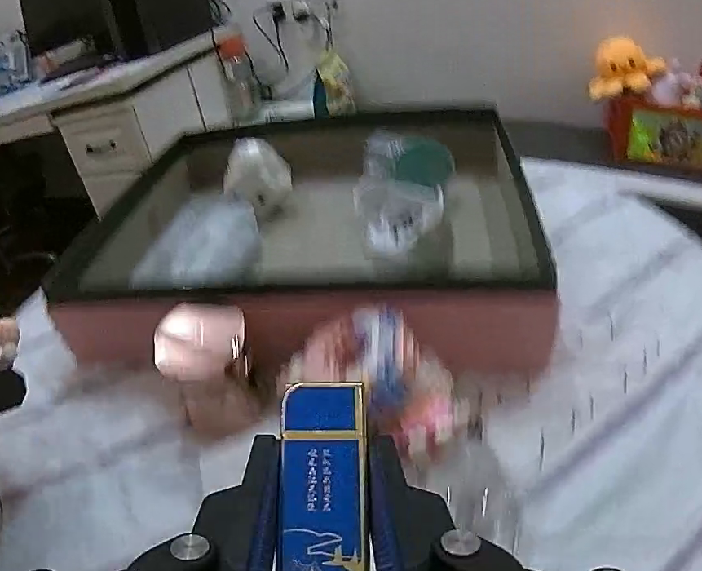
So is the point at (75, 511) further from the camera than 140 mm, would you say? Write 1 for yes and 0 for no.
1
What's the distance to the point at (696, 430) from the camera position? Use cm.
The point at (696, 430) sits about 19.1 cm away.
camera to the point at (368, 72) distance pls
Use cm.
139.9 cm from the camera.
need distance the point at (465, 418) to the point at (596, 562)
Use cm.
Around 8.5 cm.
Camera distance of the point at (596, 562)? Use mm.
About 155 mm from the camera.
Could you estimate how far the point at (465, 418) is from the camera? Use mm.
It's roughly 209 mm from the lens.
